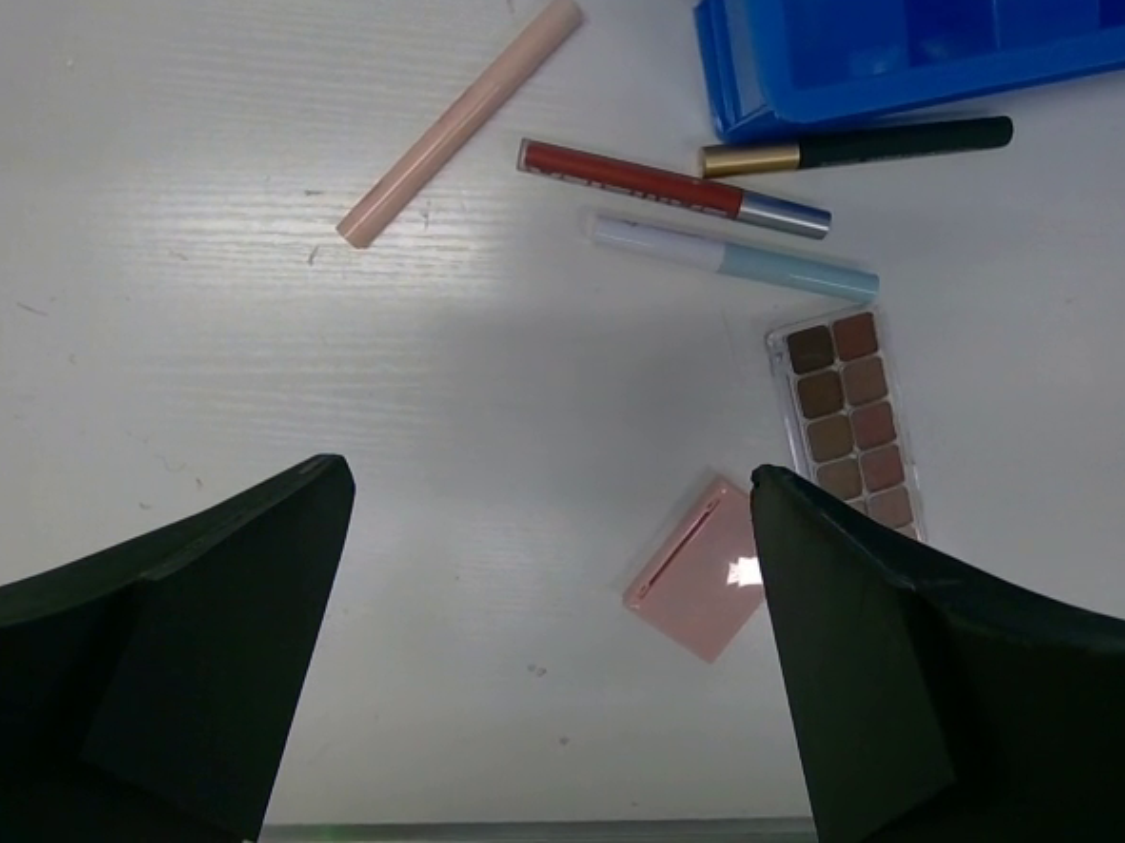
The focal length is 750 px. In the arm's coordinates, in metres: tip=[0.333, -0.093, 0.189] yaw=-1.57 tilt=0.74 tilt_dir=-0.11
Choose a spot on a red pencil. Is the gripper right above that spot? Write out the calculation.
Red pencil: at (672, 187)
Going straight down, the gripper lands at: (526, 372)
Error right in the image ≈ 0.059 m
Error up in the image ≈ 0.077 m
Image right, in the arm's axes = (cos(yaw), sin(yaw)) = (cos(-1.57), sin(-1.57)) = (0.001, -1.000)
Image up, in the arm's axes = (-sin(yaw), cos(yaw)) = (1.000, 0.001)
Move = error right * image right + error up * image up = 0.059 * (0.001, -1.000) + 0.077 * (1.000, 0.001) = (0.077, -0.059) m
New position = tip + move = (0.333, -0.093) + (0.077, -0.059) = (0.410, -0.152) m
Length of the move = sqrt(0.077^2 + (-0.059)^2) = 0.097 m
Lined up (within 0.02 m)? 0.097 >= 0.02, so no
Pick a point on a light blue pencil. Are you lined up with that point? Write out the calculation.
Light blue pencil: at (730, 257)
Going straight down, the gripper lands at: (526, 372)
Error right in the image ≈ 0.085 m
Error up in the image ≈ 0.049 m
Image right, in the arm's axes = (cos(yaw), sin(yaw)) = (cos(-1.57), sin(-1.57)) = (0.001, -1.000)
Image up, in the arm's axes = (-sin(yaw), cos(yaw)) = (1.000, 0.001)
Move = error right * image right + error up * image up = 0.085 * (0.001, -1.000) + 0.049 * (1.000, 0.001) = (0.049, -0.085) m
New position = tip + move = (0.333, -0.093) + (0.049, -0.085) = (0.382, -0.178) m
Length of the move = sqrt(0.049^2 + (-0.085)^2) = 0.098 m
Lined up (within 0.02 m)? 0.098 >= 0.02, so no
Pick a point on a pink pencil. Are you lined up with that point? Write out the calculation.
Pink pencil: at (463, 120)
Going straight down, the gripper lands at: (526, 372)
Error right in the image ≈ -0.025 m
Error up in the image ≈ 0.103 m
Image right, in the arm's axes = (cos(yaw), sin(yaw)) = (cos(-1.57), sin(-1.57)) = (0.001, -1.000)
Image up, in the arm's axes = (-sin(yaw), cos(yaw)) = (1.000, 0.001)
Move = error right * image right + error up * image up = -0.025 * (0.001, -1.000) + 0.103 * (1.000, 0.001) = (0.103, 0.025) m
New position = tip + move = (0.333, -0.093) + (0.103, 0.025) = (0.436, -0.068) m
Length of the move = sqrt(0.103^2 + 0.025^2) = 0.106 m
Lined up (within 0.02 m)? 0.106 >= 0.02, so no
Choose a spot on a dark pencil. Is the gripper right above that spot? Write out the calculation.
Dark pencil: at (863, 145)
Going straight down, the gripper lands at: (526, 372)
Error right in the image ≈ 0.137 m
Error up in the image ≈ 0.095 m
Image right, in the arm's axes = (cos(yaw), sin(yaw)) = (cos(-1.57), sin(-1.57)) = (0.001, -1.000)
Image up, in the arm's axes = (-sin(yaw), cos(yaw)) = (1.000, 0.001)
Move = error right * image right + error up * image up = 0.137 * (0.001, -1.000) + 0.095 * (1.000, 0.001) = (0.095, -0.137) m
New position = tip + move = (0.333, -0.093) + (0.095, -0.137) = (0.428, -0.230) m
Length of the move = sqrt(0.095^2 + (-0.137)^2) = 0.167 m
Lined up (within 0.02 m)? 0.167 >= 0.02, so no
